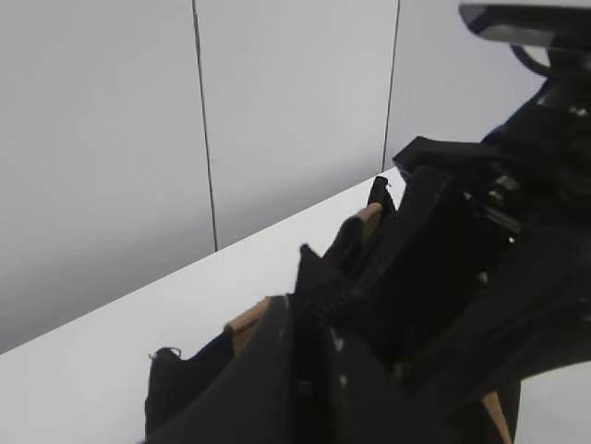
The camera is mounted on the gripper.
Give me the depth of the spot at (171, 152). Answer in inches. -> 21.7 inches
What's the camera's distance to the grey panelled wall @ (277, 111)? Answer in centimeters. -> 65.6 centimeters
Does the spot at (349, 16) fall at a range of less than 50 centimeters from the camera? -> nope
